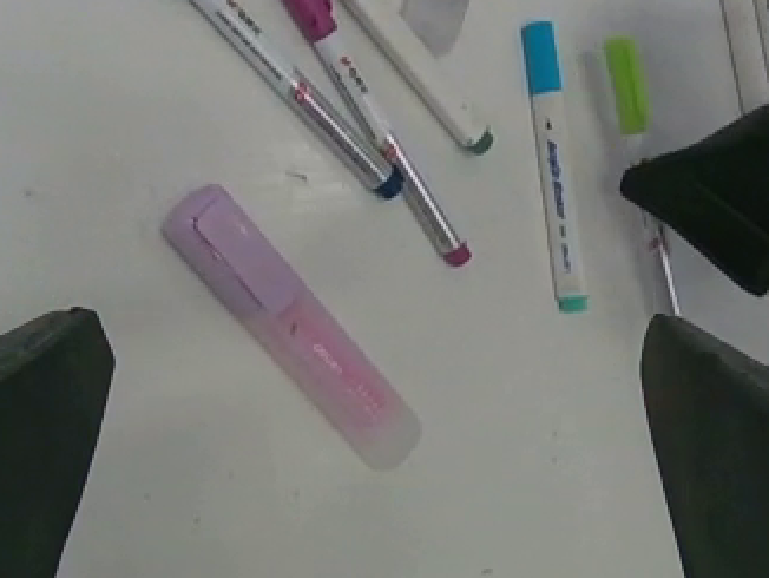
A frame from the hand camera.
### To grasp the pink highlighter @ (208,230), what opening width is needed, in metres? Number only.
0.023

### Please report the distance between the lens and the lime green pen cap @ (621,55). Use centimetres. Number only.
41.2

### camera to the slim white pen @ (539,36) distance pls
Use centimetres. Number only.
38.6

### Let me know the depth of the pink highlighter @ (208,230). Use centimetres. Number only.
28.2

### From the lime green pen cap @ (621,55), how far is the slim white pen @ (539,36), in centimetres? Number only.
4.9

